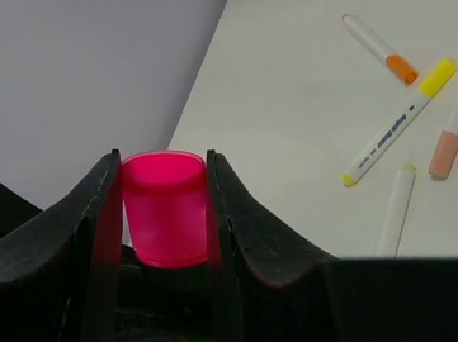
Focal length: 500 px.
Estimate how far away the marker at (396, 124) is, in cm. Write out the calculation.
Physical size ≈ 12.1 cm
Edge pixels: (344, 183), (452, 62)
Size in the image = √((452 − 344)² + (183 − 62)²) = 162 px
Depth = focal length × physical size ÷ size in the image = 500 × 12.1 ÷ 162 = 37.3 cm
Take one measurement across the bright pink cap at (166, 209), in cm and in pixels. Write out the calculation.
Physical size ≈ 3.7 cm
Edge pixels: (161, 152), (173, 268)
Size in the image = √((173 − 161)² + (268 − 152)²) = 117 px
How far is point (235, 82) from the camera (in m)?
0.64
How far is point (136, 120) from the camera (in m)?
0.73
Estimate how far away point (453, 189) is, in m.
0.33
